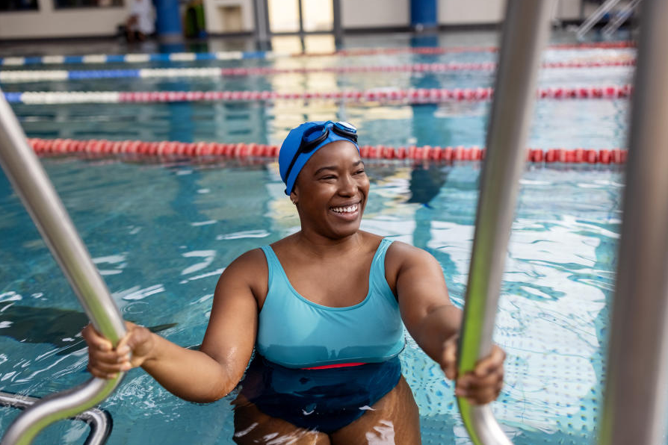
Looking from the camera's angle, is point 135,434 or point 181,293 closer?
point 135,434

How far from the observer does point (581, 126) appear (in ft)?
23.2

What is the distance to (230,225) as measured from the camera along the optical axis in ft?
15.3

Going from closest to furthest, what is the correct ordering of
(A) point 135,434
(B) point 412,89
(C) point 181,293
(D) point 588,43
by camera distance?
(A) point 135,434 → (C) point 181,293 → (B) point 412,89 → (D) point 588,43

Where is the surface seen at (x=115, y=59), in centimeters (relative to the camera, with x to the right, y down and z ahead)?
(-481, -359, 1600)

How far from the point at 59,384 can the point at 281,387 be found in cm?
109

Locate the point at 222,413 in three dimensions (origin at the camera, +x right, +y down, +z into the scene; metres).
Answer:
(-0.39, 0.66, 2.50)

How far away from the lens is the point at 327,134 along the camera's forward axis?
2.13 meters

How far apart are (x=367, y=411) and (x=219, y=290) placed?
57 cm

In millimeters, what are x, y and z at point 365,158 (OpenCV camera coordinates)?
(274, -552, 6300)

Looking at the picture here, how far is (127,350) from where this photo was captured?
114 centimetres

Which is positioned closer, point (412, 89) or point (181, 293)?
point (181, 293)

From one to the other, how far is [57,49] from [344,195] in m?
19.3

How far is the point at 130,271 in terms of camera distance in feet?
13.1

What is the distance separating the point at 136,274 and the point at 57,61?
43.5 feet

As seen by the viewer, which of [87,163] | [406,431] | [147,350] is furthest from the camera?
[87,163]

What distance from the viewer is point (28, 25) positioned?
77.3 feet

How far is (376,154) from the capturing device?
6.26 metres

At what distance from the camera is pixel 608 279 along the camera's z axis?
3570 mm

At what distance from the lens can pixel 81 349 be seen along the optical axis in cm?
312

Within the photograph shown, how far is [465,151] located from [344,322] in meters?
4.13

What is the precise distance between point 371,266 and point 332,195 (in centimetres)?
26

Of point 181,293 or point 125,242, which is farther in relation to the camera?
point 125,242
